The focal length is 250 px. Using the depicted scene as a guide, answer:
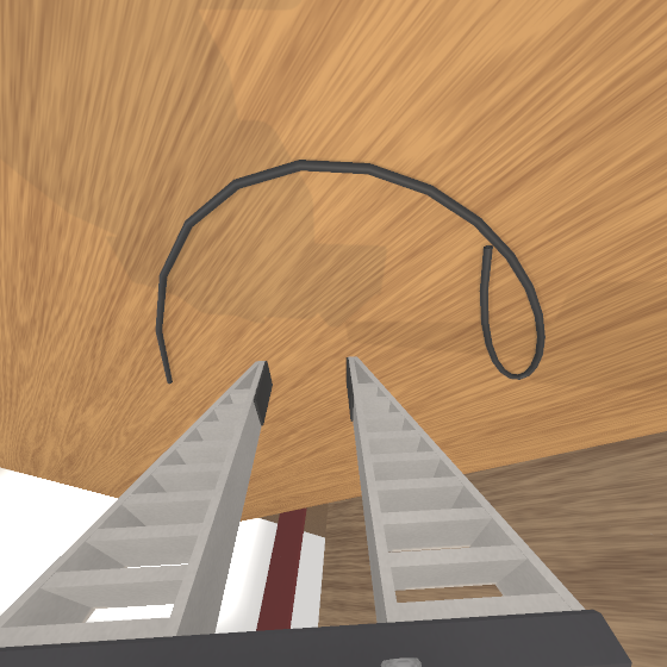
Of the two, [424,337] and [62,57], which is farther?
[424,337]

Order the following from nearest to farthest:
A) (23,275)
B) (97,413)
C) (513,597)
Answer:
1. (513,597)
2. (23,275)
3. (97,413)

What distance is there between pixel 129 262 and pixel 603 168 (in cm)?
18.9

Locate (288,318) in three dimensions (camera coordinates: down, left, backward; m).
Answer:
(-0.008, 0.024, -0.131)

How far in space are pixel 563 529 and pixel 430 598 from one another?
26.0 centimetres

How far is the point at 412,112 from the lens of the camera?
0.244ft

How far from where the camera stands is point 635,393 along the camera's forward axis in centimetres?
14.8

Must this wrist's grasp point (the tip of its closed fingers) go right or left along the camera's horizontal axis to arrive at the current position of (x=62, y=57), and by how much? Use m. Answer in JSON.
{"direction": "left", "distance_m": 0.069}

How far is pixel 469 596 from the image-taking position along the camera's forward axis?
409 mm

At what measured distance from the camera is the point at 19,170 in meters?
0.094

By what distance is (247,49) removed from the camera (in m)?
0.069

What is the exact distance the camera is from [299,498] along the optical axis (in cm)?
34.2

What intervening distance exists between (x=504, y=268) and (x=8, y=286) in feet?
0.817

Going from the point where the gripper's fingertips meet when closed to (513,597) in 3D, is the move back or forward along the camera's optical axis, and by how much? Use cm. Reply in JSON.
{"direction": "back", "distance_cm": 6.4}

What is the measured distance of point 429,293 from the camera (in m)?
0.115

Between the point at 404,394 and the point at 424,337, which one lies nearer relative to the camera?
the point at 424,337

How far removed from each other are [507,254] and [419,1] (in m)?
0.078

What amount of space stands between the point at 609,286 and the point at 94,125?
0.206m

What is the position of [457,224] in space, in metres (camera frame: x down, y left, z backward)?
(-0.042, -0.048, -0.094)

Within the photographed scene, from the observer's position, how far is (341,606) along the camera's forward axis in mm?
543

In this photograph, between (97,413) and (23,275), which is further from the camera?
(97,413)

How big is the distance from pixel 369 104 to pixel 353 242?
4.2 cm

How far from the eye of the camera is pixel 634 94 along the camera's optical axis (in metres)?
0.068

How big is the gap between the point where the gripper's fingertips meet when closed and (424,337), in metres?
0.067

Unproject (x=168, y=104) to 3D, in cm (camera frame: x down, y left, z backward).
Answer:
(-7.3, 5.2, -7.8)

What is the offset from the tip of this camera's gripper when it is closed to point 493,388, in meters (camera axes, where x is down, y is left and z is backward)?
(0.018, -0.112, -0.048)

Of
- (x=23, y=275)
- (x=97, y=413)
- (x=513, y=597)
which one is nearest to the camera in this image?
(x=513, y=597)
